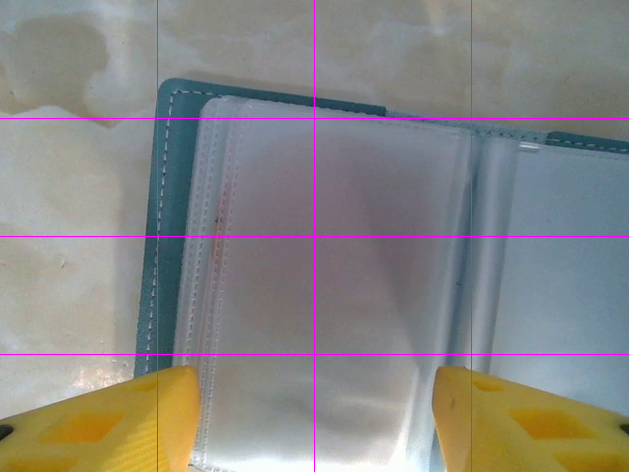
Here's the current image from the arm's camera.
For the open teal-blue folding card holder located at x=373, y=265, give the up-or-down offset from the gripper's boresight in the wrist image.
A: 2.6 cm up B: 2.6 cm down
A
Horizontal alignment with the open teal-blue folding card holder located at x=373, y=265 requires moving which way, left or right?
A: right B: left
A
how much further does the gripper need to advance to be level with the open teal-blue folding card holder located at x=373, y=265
1.3 cm
